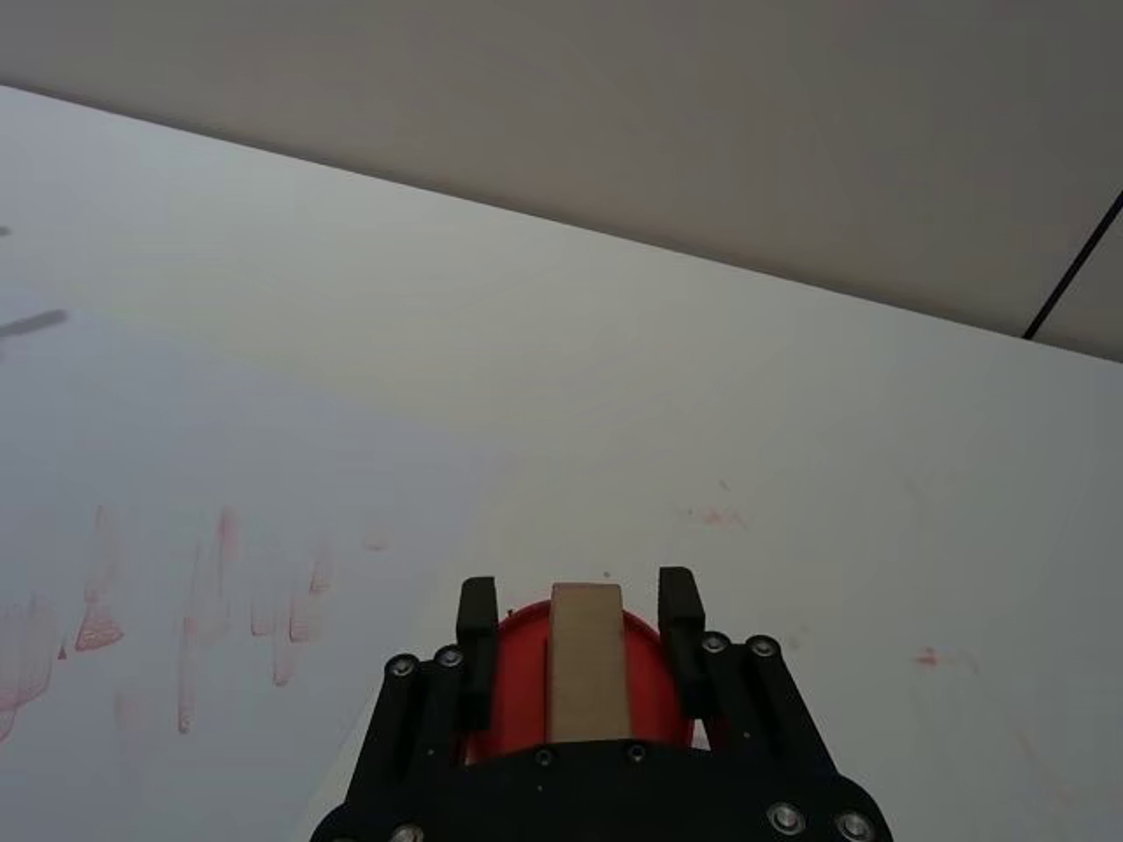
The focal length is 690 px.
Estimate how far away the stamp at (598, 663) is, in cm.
14.7
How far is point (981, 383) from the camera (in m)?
0.33
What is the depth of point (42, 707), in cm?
18.3
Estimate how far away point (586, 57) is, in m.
0.34
